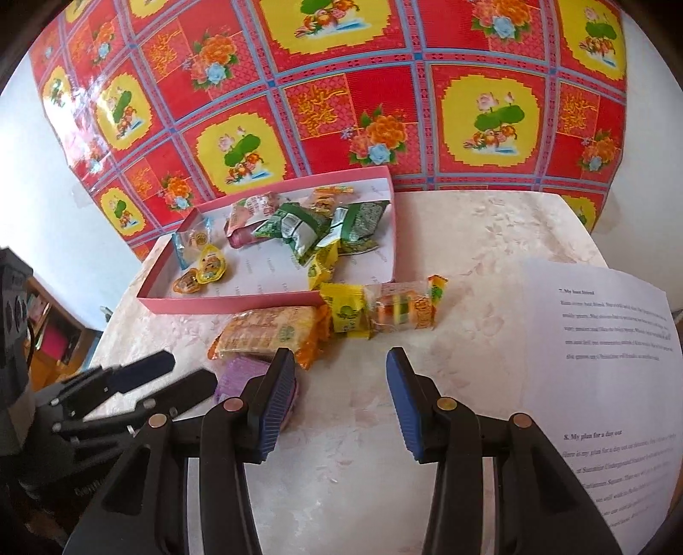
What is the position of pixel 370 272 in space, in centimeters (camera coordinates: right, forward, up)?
(2.4, 21.7, 1.2)

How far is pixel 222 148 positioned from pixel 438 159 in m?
0.25

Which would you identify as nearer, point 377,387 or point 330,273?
point 377,387

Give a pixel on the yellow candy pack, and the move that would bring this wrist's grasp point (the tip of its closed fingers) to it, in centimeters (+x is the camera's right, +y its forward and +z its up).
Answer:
(348,310), offset (0.3, 3.3, 2.2)

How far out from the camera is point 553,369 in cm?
12.7

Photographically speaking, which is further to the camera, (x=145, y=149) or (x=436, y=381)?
(x=145, y=149)

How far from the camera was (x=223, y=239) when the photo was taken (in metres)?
0.30

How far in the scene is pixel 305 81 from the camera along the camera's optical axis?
20.1 cm

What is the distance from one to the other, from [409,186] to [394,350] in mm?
235

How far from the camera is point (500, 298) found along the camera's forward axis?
0.17 m

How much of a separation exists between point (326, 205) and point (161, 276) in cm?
22.1

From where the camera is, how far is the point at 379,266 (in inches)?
8.63

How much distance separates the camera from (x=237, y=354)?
175 mm

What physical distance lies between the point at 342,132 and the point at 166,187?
0.889ft

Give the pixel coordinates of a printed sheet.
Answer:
(606,342)

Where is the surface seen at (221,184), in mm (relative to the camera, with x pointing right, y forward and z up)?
(-162, 307, 137)

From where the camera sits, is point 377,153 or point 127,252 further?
point 127,252

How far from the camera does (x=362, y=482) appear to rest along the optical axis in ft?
0.40

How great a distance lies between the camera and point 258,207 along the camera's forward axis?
0.28 metres
